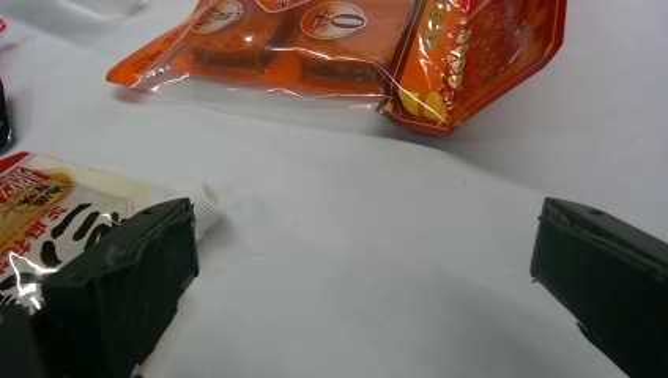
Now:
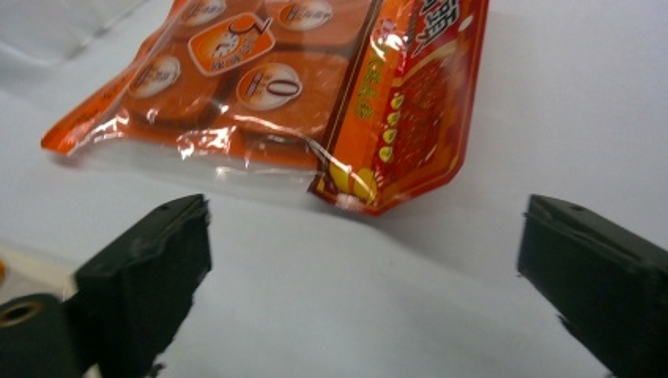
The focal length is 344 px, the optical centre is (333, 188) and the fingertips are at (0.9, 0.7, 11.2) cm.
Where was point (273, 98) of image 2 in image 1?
[338, 30]
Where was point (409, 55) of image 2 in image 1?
out of view
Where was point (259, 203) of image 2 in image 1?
[322, 129]
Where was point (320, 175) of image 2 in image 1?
[388, 98]
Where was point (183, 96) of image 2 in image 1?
[246, 31]
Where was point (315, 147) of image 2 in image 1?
[382, 73]
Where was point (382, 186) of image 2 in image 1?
[452, 109]
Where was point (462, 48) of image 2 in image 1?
out of view
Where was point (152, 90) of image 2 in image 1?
[215, 27]
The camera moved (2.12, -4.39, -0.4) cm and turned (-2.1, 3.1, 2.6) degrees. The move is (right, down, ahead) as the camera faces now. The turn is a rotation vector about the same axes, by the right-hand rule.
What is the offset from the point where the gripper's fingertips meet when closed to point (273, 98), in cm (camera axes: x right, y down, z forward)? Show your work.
In image 1: (338, 30)
Lens distortion: small
Without the rotation = (338, 30) rotated by (2.1, -3.1, -2.6) degrees = (312, 15)
Parallax in y = 15 - 98 = -83 px
Pixels from centre = 15 - 188 = -173 px
Depth = (focal length * move down - pixels from centre * move ahead) / parallax = (344 * (-4.39) - (-173) * (-0.4)) / (-83) = (-1510.16 - 69.2) / (-83) = -1579.36 / (-83) = 19.0 cm
Right of the camera = (x - centre x) * depth / focal length = (273 - 333) * 19.0 / 344 = -3.3 cm
Down from the camera = (y - centre y) * depth / focal length = (98 - 188) * 19.0 / 344 = -5.0 cm
From the fingertips = (right, down, depth) - fingertips = (-3.3, -5.0, 19.0) - (0.9, 0.7, 11.2) = (-4.2, -5.7, 7.8) cm
Between the fingers? no
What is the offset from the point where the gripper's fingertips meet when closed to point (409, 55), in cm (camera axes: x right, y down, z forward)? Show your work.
In image 1: out of view, so can't triangulate
Depth ~ 20.0 cm
Right of the camera = (x - centre x) * depth / focal length = (409 - 333) * 20.0 / 344 = 4.4 cm
Down from the camera = (y - centre y) * depth / focal length = (55 - 188) * 20.0 / 344 = -7.7 cm
From the fingertips = (right, down, depth) - fingertips = (4.4, -7.7, 20.0) - (0.9, 0.7, 11.2) = (3.5, -8.4, 8.8) cm
Between the fingers? no
